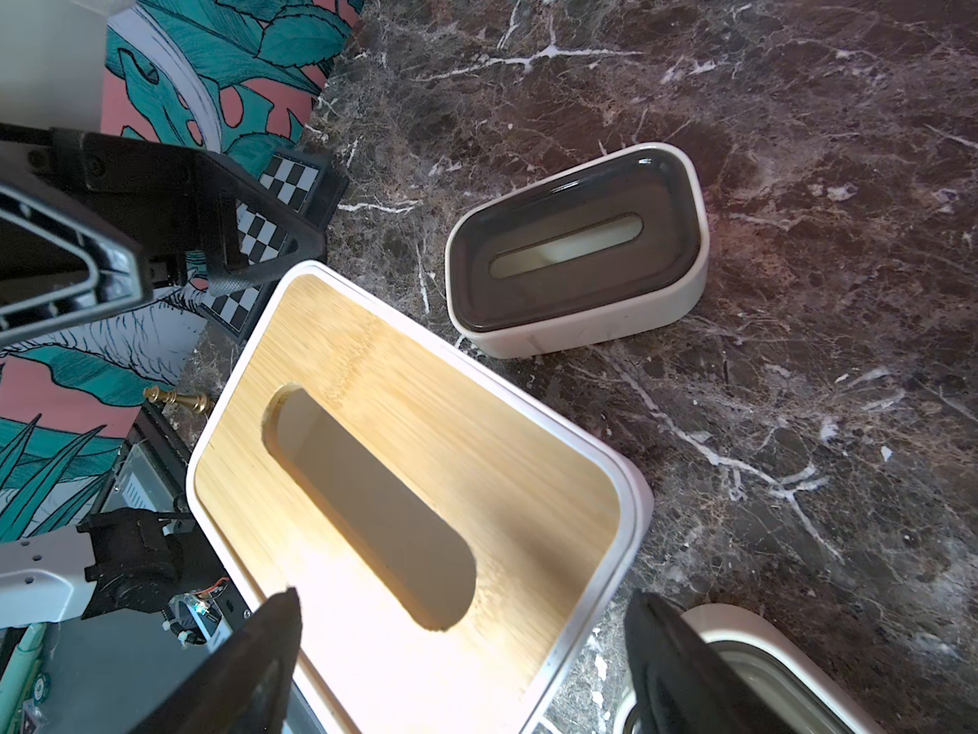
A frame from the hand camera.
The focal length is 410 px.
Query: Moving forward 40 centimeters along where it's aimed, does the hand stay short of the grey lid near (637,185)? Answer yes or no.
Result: no
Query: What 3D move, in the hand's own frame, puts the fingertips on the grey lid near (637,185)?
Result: Shift 13 centimeters right, 7 centimeters up and 27 centimeters forward.
